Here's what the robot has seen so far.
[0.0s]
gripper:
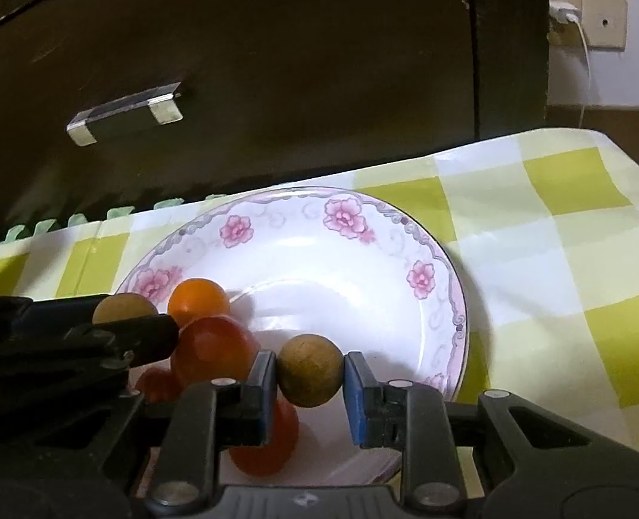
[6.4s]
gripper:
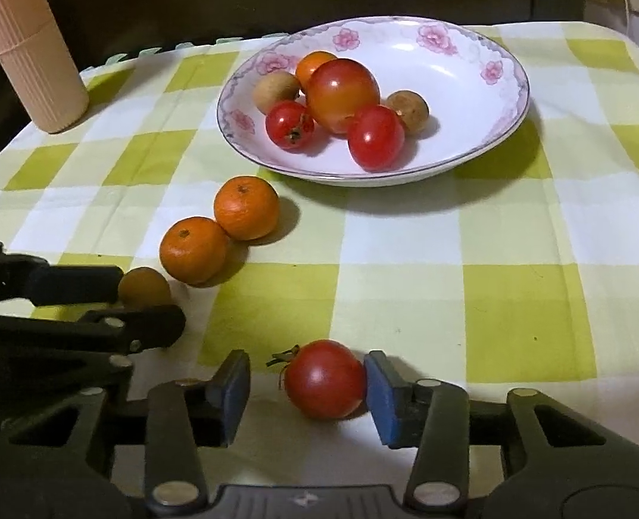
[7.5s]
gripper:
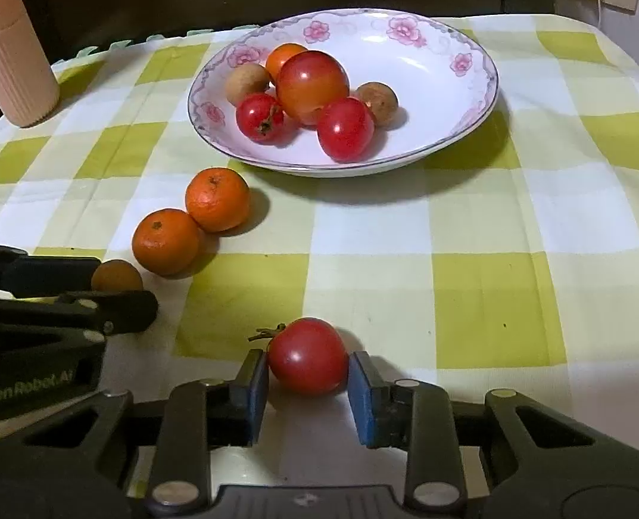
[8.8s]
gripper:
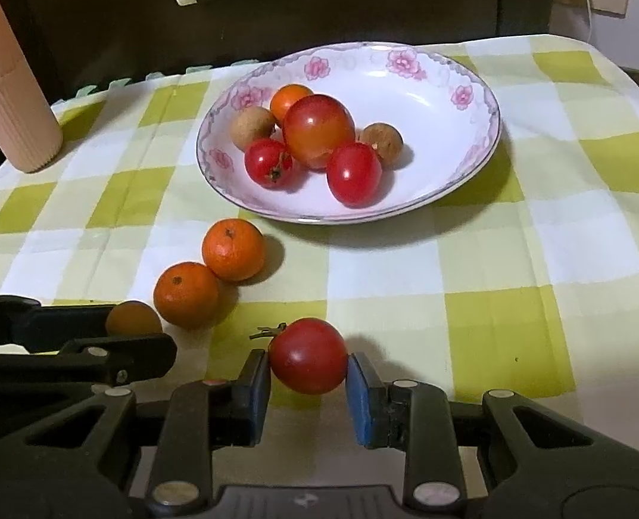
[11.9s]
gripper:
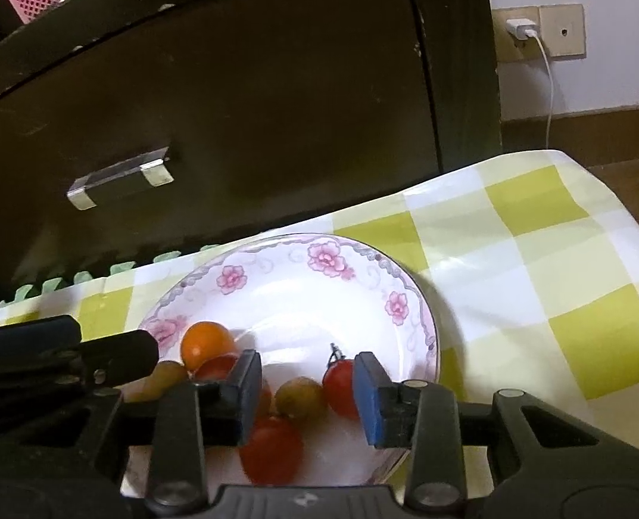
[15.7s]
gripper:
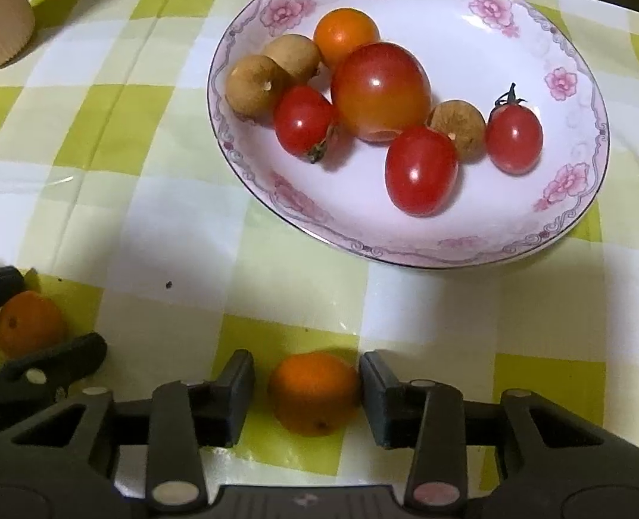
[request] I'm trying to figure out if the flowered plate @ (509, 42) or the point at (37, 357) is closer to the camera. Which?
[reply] the point at (37, 357)
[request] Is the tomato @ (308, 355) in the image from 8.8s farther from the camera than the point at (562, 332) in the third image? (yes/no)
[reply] no
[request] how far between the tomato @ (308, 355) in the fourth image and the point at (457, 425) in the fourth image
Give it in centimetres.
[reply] 6.1 cm
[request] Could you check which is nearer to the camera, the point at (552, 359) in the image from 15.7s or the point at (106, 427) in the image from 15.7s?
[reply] the point at (106, 427) in the image from 15.7s
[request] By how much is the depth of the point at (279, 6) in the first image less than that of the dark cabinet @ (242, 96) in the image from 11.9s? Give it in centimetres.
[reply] 5.0 cm
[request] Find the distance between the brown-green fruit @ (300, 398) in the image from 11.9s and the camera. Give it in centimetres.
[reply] 20.5 cm
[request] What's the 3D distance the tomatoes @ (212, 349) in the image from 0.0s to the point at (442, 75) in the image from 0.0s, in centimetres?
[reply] 20.2 cm
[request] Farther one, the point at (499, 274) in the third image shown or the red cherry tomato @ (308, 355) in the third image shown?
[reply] the point at (499, 274) in the third image shown
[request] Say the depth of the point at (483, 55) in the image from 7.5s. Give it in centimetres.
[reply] 23.9 cm
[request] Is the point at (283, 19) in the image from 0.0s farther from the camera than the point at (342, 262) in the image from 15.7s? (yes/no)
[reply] yes
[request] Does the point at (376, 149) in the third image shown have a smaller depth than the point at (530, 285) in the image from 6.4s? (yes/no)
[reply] no
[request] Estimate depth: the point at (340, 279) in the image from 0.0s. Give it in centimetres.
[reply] 23.3 cm
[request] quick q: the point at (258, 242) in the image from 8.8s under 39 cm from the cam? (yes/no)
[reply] yes
